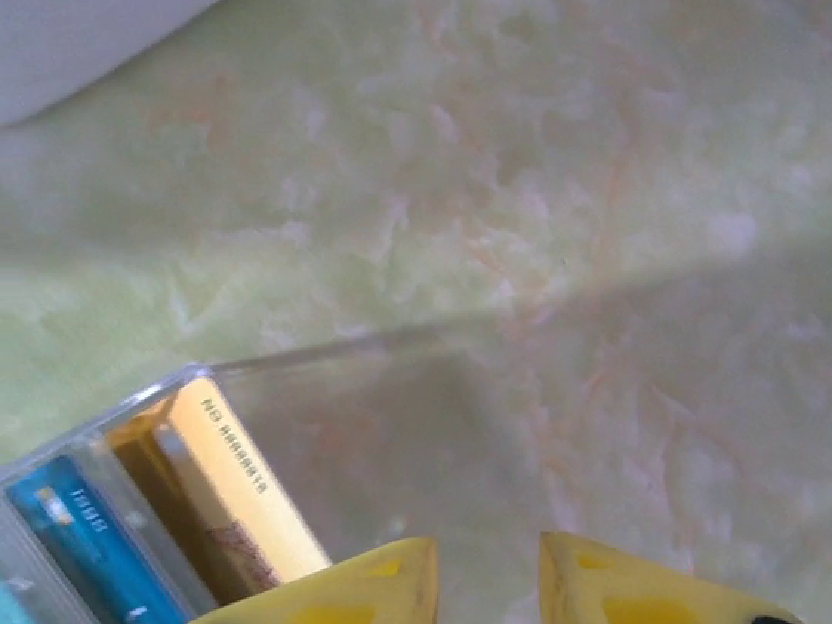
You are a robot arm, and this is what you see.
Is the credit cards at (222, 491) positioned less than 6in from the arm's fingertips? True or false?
true
